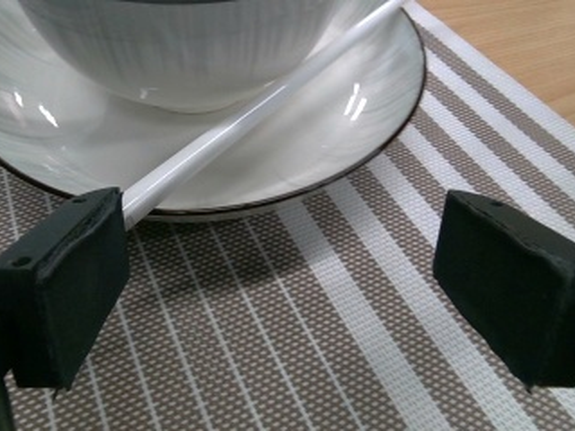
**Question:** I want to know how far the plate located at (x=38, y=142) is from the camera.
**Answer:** It's about 13.5 cm away.

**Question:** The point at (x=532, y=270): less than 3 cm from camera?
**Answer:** No.

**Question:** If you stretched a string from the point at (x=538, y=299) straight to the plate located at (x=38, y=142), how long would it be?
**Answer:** ~15.5 cm

